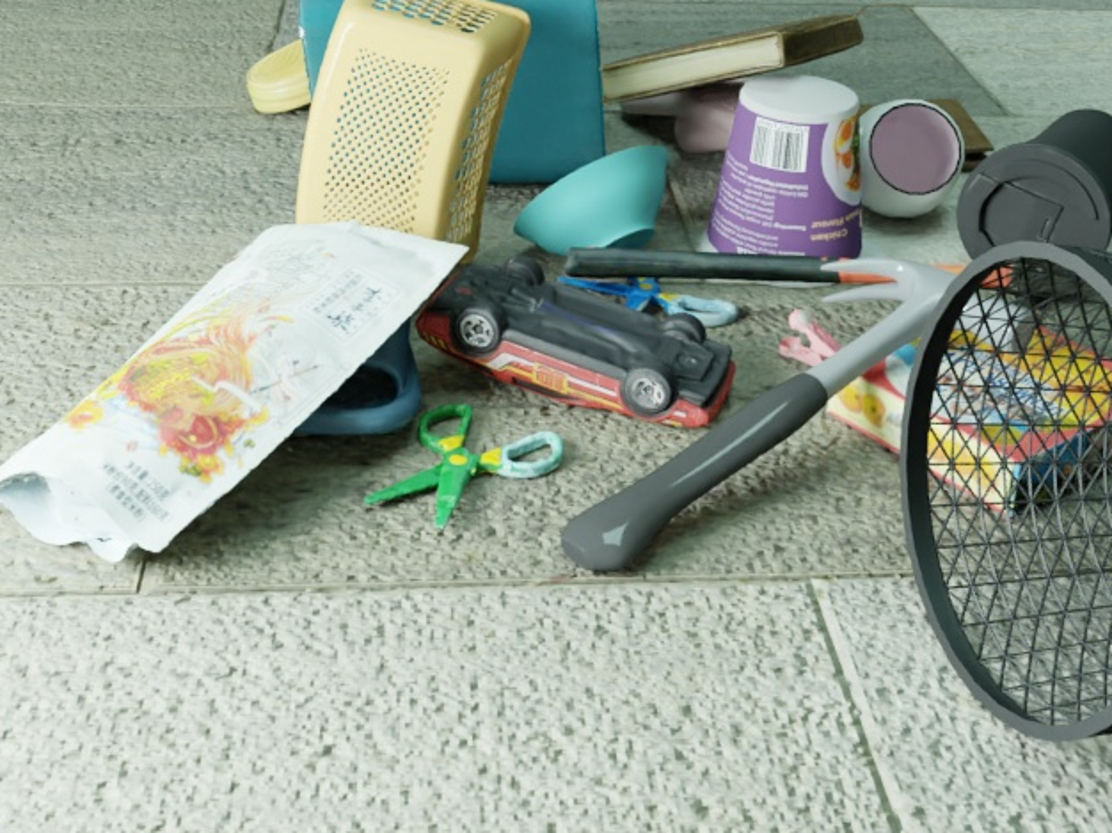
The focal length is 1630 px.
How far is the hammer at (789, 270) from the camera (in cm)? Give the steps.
Edges: (567, 260), (1075, 283)
Real size parallel to the image plane ≈ 33.5 cm
Size in pixels = sqrt((1075 - 567)^2 + (283 - 260)^2) = 509 px
Distance from the camera = focal length * real size / size in pixels = 1630 * 33.5 / 509 = 107.3 cm
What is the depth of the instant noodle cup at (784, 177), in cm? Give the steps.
Edges: (784, 75), (784, 253)
Real size parallel to the image plane ≈ 12.7 cm
Size in pixels = 253 - 75 = 178 px
Distance from the camera = focal length * real size / size in pixels = 1630 * 12.7 / 178 = 116.3 cm
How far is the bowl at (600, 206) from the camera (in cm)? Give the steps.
Edges: (524, 207), (664, 193)
Real size parallel to the image plane ≈ 9.8 cm
Size in pixels = sqrt((664 - 524)^2 + (207 - 193)^2) = 141 px
Distance from the camera = focal length * real size / size in pixels = 1630 * 9.8 / 141 = 113.3 cm
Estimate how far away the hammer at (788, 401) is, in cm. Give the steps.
Edges: (576, 268), (941, 268)
Real size parallel to the image plane ≈ 20.3 cm
Size in pixels = 941 - 576 = 365 px
Distance from the camera = focal length * real size / size in pixels = 1630 * 20.3 / 365 = 90.7 cm
